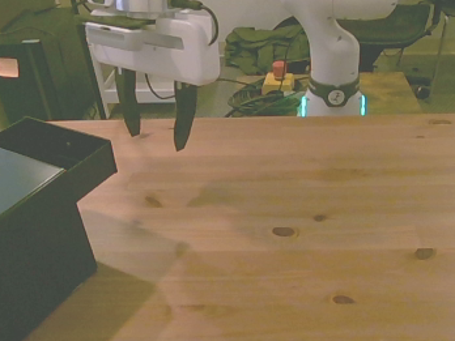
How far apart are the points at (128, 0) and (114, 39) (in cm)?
8.5
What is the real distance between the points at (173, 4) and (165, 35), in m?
0.038
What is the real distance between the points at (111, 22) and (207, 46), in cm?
15.2
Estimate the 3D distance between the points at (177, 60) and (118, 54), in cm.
10.4
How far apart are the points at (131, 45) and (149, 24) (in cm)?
5.0
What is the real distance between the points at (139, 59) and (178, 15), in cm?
8.5
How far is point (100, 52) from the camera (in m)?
0.680
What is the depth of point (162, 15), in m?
0.600
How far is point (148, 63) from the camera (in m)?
0.634
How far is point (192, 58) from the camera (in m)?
0.590
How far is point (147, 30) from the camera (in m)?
0.622
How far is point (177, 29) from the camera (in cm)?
59.0
